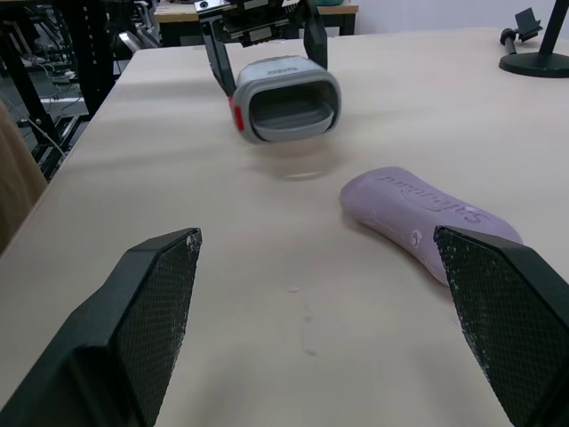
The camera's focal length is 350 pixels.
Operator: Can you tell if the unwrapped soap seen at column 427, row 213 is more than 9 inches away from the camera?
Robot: No.
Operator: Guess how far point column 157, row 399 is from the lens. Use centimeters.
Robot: About 7.1 centimeters.
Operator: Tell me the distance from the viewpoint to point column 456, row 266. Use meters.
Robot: About 0.092 meters.
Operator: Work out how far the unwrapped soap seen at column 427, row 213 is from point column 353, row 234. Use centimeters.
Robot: About 4.9 centimeters.
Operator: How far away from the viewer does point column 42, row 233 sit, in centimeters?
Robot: About 21.6 centimeters.
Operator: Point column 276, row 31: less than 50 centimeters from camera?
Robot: Yes.
